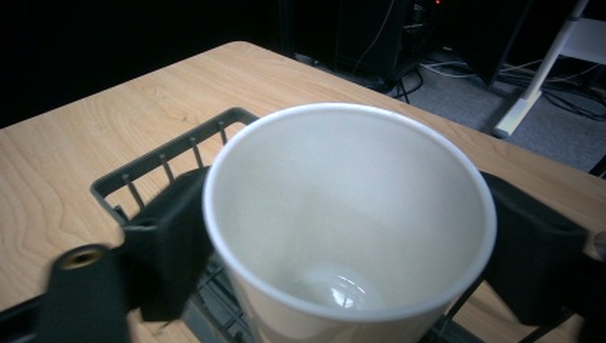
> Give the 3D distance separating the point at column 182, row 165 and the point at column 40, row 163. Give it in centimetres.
Approximately 14.3 cm.
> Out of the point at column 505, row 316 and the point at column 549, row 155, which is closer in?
The point at column 505, row 316.
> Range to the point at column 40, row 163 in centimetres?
Approximately 30.8 cm.
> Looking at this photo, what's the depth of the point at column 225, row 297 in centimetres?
Approximately 18.7 cm.
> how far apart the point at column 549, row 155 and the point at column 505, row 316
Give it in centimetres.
Approximately 132.1 cm.
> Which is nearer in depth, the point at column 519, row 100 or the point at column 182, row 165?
The point at column 182, row 165.
